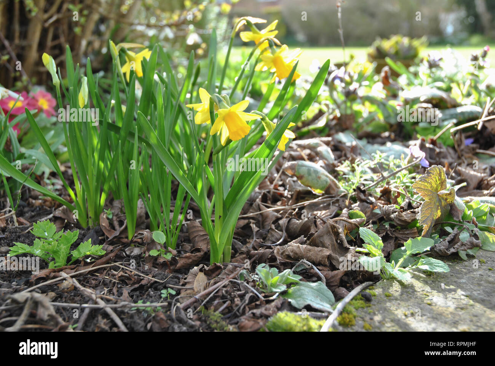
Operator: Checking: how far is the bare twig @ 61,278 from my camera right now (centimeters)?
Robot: 53 centimeters
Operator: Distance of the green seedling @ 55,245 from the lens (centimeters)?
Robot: 54 centimeters
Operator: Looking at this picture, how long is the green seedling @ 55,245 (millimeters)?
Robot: 85 millimeters
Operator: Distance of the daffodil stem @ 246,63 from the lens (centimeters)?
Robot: 63 centimeters
